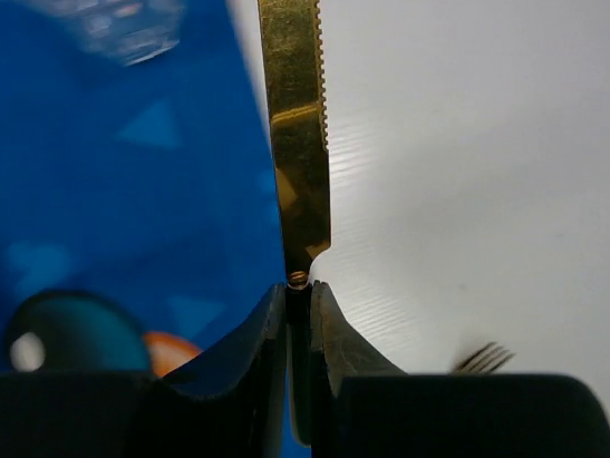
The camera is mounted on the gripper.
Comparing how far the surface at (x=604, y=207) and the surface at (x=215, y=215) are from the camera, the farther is the surface at (x=604, y=207).
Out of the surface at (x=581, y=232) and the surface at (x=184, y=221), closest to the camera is the surface at (x=184, y=221).
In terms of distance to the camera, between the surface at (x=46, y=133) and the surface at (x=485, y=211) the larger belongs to the surface at (x=485, y=211).
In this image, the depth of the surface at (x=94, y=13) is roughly 268 millimeters.
